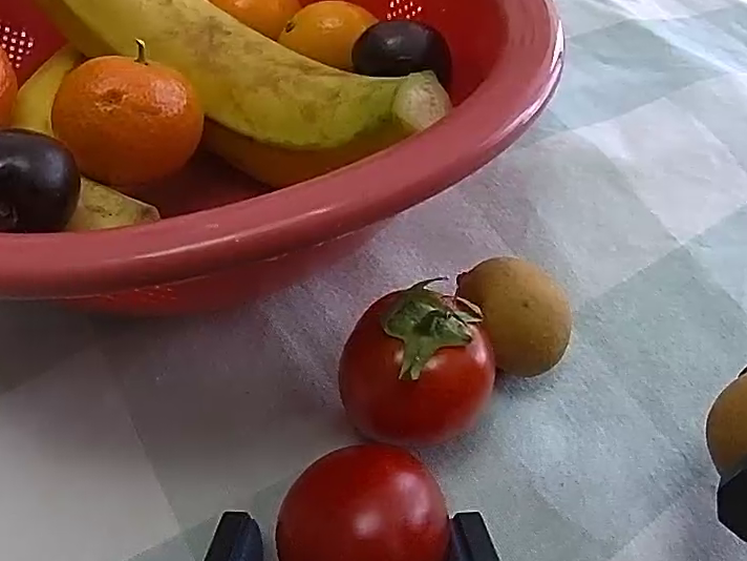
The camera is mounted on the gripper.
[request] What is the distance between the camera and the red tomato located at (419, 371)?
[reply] 12.4 cm.
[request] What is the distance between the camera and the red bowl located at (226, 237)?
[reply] 9.6 cm.
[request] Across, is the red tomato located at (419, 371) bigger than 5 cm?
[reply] No.
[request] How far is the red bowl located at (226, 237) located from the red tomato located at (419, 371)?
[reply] 4.7 cm.
